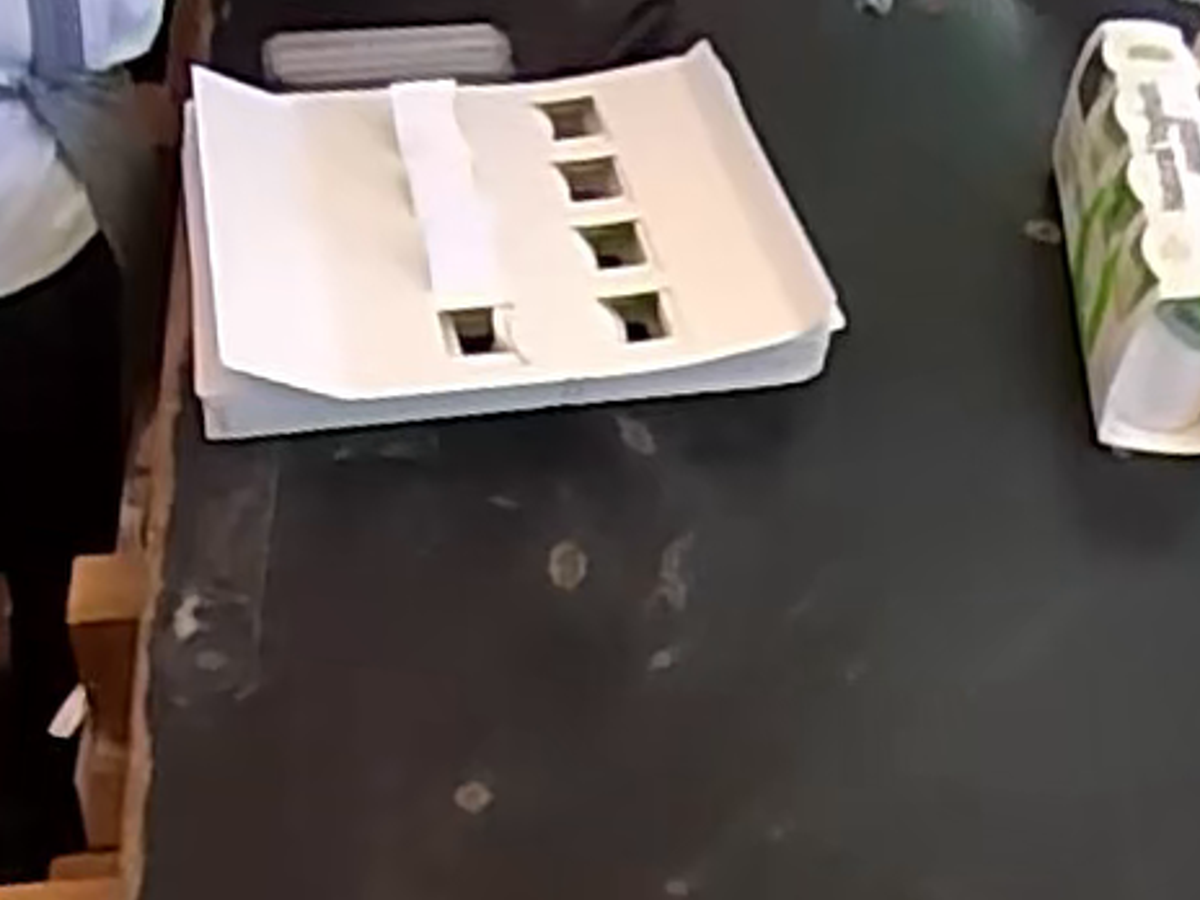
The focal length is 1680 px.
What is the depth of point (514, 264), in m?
0.873
